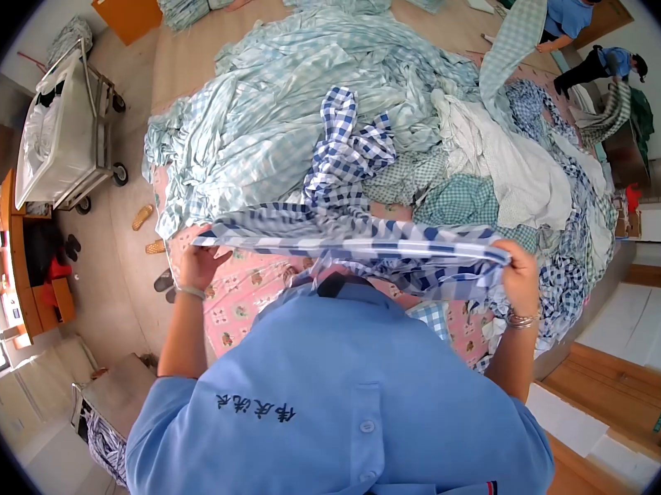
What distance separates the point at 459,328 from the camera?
140.3cm

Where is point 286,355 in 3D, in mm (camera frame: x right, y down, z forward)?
(-40, 96, 211)

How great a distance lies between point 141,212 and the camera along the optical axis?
55.64 inches

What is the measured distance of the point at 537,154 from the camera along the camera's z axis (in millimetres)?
1080

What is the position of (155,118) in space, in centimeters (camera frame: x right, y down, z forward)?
(-109.5, -79.4, 113.6)

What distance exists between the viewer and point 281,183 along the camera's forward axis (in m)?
1.15

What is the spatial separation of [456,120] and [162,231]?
1.80m

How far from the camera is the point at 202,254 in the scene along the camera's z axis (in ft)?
1.57

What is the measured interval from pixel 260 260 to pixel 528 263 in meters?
1.23

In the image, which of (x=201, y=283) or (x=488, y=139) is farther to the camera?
(x=488, y=139)

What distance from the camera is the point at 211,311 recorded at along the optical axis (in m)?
1.28

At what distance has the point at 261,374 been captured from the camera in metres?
0.20

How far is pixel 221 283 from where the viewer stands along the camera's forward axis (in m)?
1.28

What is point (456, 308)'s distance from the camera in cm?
139.0

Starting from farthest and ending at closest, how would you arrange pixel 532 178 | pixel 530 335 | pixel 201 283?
pixel 532 178 > pixel 201 283 > pixel 530 335

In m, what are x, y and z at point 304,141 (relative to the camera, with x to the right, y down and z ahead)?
(-0.122, -0.481, 1.083)

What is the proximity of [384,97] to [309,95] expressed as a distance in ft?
1.25

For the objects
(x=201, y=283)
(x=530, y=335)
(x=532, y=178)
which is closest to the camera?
(x=530, y=335)

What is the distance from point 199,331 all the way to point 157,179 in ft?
4.14

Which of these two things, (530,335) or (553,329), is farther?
(553,329)

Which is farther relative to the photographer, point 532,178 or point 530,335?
point 532,178

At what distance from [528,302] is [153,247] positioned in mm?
1917

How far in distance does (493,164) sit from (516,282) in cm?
119.5
